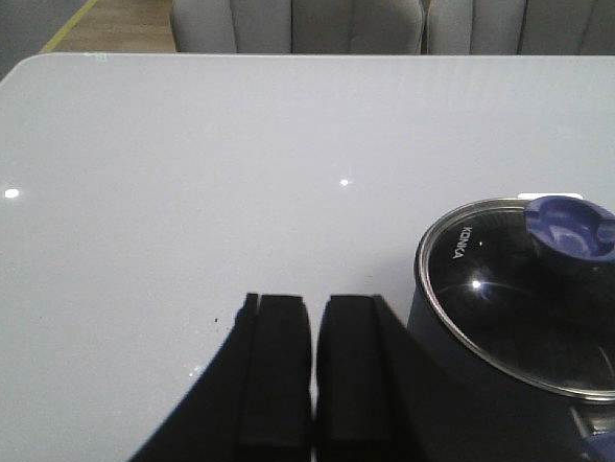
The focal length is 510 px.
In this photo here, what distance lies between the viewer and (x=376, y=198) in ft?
1.81

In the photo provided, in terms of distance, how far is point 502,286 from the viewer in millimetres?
333

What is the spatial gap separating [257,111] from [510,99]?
0.36 meters

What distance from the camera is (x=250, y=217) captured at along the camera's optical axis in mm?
525

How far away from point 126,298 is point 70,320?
4.5 cm

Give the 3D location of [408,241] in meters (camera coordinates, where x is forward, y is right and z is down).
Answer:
(0.501, 0.099, 0.011)

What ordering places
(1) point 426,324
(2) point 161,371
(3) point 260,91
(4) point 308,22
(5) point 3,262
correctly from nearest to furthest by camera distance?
(1) point 426,324
(2) point 161,371
(5) point 3,262
(3) point 260,91
(4) point 308,22

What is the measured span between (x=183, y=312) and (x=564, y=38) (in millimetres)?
1033

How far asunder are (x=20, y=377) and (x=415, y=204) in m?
0.39

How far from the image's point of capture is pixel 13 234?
0.50 metres

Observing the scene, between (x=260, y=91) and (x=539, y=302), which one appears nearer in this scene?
(x=539, y=302)

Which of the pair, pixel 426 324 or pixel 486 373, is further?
pixel 426 324

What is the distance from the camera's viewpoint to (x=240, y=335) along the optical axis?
100 millimetres

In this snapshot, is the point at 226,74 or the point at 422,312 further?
the point at 226,74

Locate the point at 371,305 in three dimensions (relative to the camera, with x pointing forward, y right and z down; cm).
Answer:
(11.3, 1.4, 1.6)

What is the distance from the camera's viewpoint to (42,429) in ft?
1.17

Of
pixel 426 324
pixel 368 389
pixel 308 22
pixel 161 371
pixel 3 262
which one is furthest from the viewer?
pixel 308 22

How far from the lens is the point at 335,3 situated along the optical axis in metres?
1.03

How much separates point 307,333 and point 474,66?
809mm

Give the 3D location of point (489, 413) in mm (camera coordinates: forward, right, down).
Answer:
(75, 26, 26)

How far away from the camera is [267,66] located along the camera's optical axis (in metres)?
0.79

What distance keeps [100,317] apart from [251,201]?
0.19 meters

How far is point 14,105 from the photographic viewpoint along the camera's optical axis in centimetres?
67.8
